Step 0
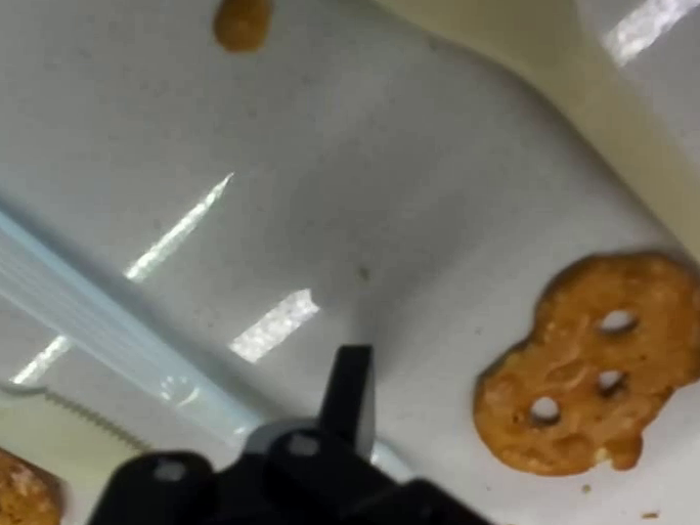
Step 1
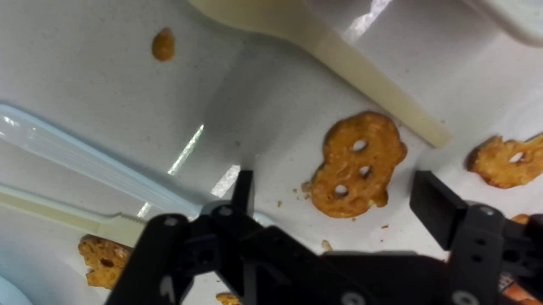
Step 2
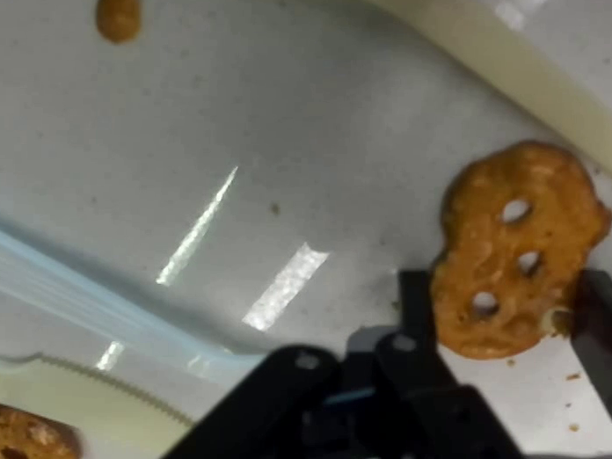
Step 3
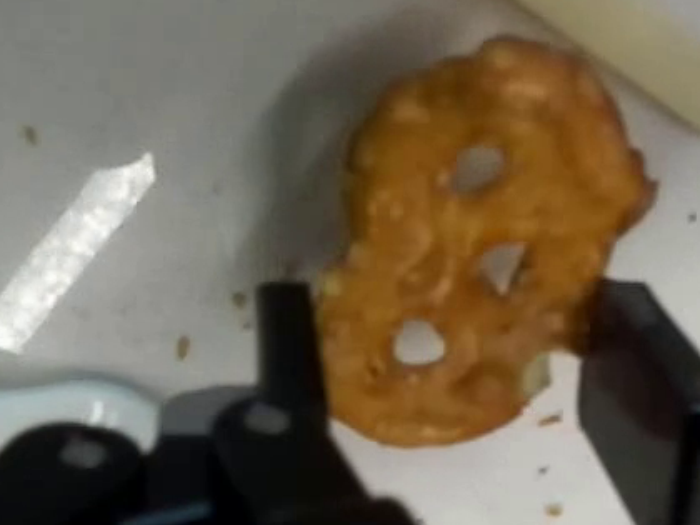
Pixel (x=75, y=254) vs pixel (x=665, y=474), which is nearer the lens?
Pixel (x=665, y=474)
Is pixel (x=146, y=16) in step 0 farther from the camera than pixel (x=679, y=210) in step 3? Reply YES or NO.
NO
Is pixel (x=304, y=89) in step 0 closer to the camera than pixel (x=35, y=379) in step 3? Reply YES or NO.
YES
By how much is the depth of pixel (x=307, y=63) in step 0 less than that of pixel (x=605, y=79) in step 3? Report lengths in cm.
3.8 cm
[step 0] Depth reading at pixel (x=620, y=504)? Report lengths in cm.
Approximately 17.8 cm
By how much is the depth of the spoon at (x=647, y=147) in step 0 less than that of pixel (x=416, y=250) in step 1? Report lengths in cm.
4.5 cm
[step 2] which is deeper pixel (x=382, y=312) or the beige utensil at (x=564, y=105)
Pixel (x=382, y=312)
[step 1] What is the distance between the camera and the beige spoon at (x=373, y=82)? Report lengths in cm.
Approximately 13.9 cm
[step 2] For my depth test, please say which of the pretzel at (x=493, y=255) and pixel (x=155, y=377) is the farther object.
Pixel (x=155, y=377)
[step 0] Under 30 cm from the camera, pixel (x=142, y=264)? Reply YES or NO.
YES
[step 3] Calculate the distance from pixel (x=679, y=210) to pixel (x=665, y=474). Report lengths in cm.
Approximately 6.1 cm
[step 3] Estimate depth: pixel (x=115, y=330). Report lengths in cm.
Approximately 18.6 cm
